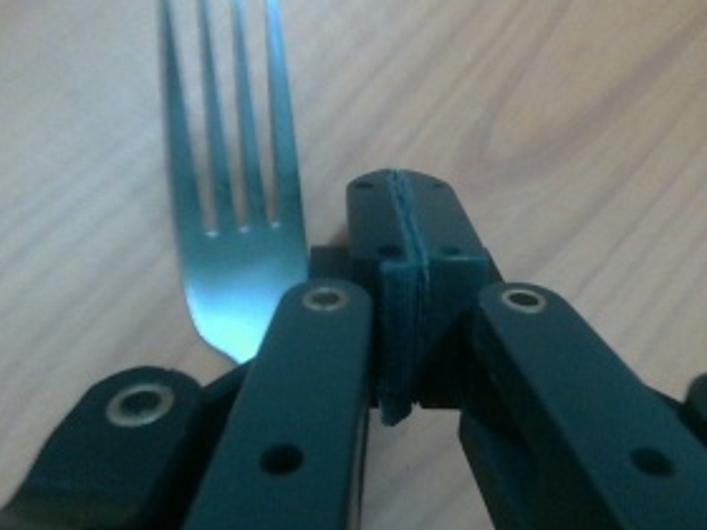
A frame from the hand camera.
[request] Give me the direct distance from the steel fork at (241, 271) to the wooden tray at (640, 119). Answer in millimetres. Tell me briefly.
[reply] Somewhere around 106 mm.
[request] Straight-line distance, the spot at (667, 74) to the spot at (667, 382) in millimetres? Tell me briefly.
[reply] I get 78 mm.
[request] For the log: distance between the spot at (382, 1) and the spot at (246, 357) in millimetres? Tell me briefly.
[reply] I'd say 81 mm.
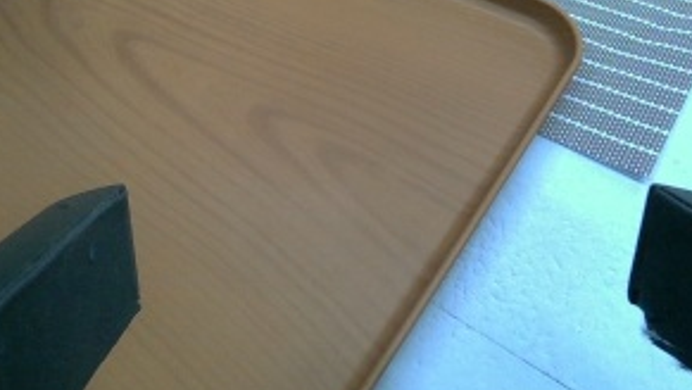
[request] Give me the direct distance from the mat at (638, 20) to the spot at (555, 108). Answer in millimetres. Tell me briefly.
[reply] Somewhere around 72 mm.
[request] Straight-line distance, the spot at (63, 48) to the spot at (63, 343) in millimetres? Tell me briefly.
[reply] I get 248 mm.
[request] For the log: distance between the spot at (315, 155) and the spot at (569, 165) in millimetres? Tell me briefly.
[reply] I'd say 106 mm.
